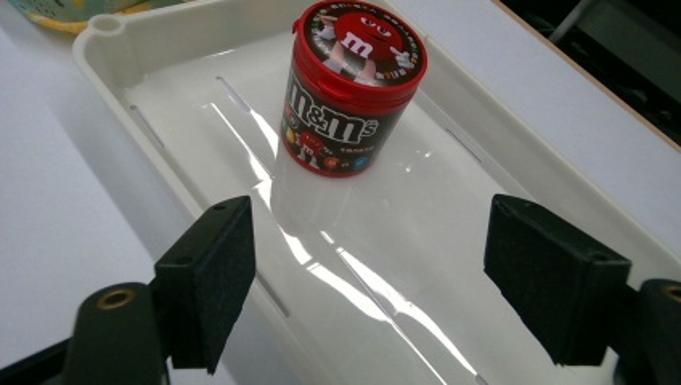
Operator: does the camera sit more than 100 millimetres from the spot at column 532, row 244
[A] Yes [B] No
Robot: [B] No
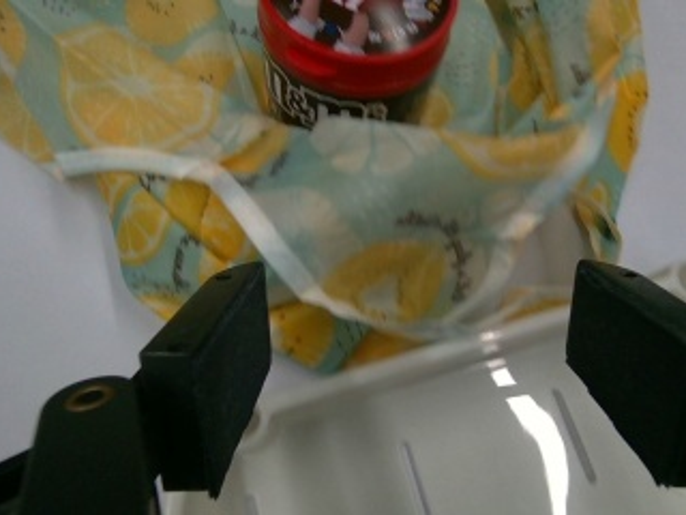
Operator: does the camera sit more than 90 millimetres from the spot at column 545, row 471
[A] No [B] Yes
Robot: [B] Yes
